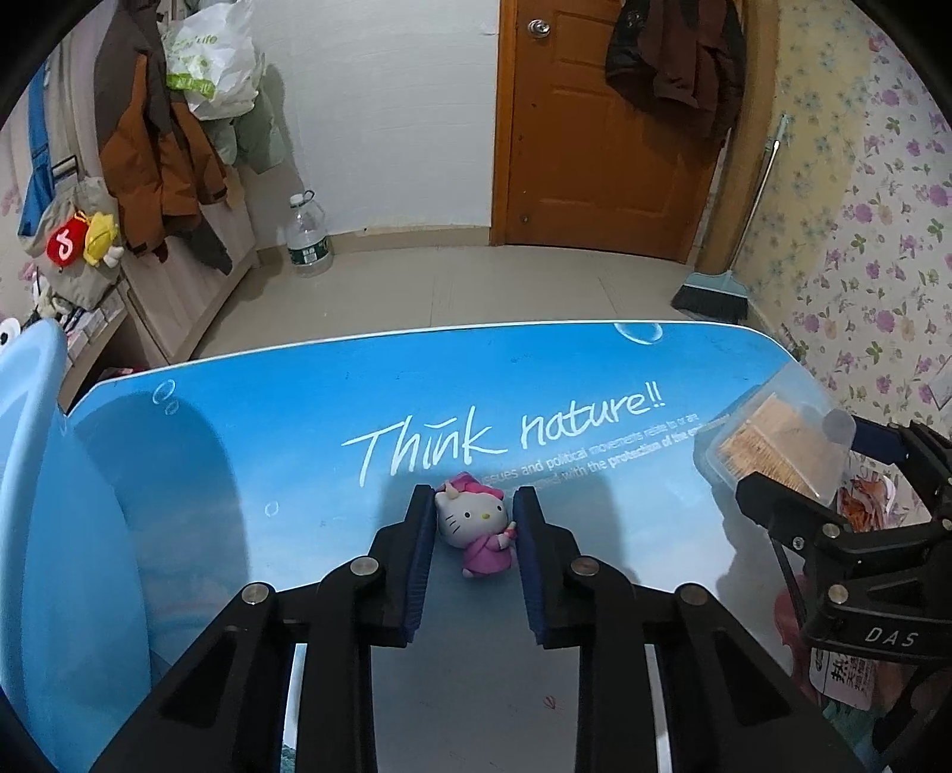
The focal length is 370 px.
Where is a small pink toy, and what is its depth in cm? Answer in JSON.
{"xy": [474, 521], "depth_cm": 10.9}
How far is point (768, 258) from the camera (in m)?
0.955
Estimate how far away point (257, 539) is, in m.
0.121
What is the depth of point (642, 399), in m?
0.173
